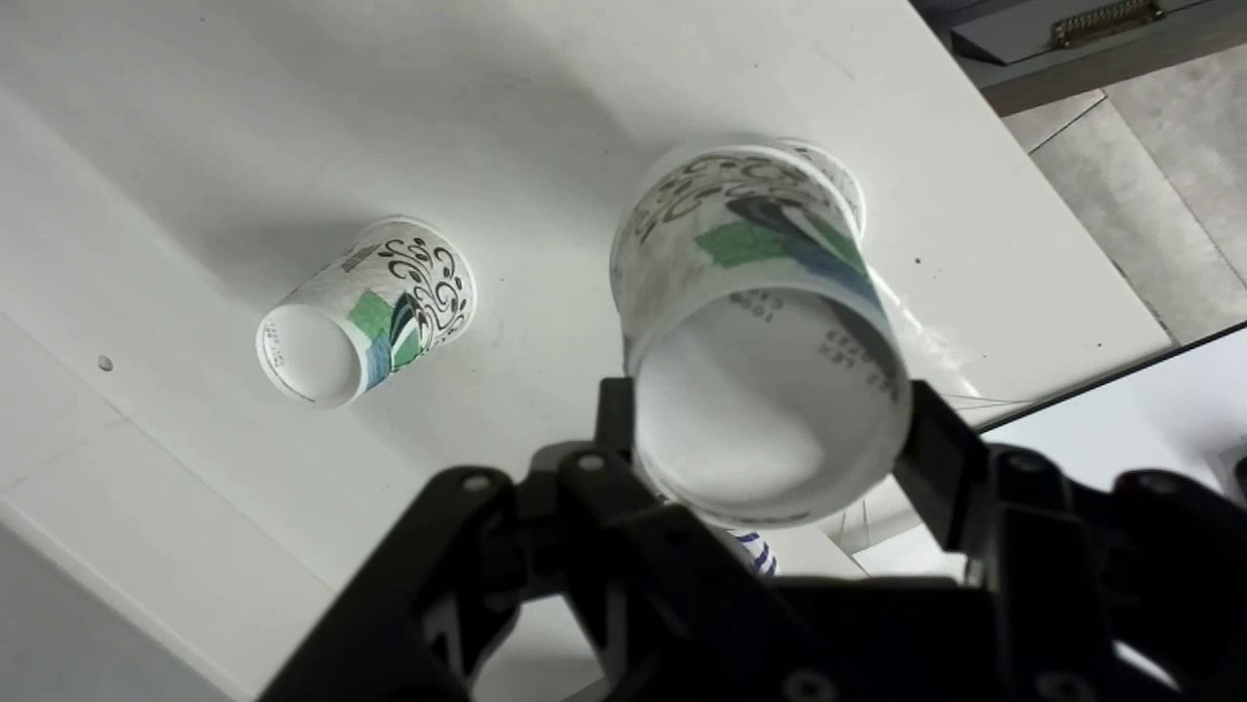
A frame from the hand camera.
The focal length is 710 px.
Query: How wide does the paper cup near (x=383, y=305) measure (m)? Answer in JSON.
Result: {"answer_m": 0.066}
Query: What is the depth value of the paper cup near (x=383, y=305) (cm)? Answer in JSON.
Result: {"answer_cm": 37.6}
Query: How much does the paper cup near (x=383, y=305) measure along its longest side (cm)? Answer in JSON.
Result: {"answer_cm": 12.8}
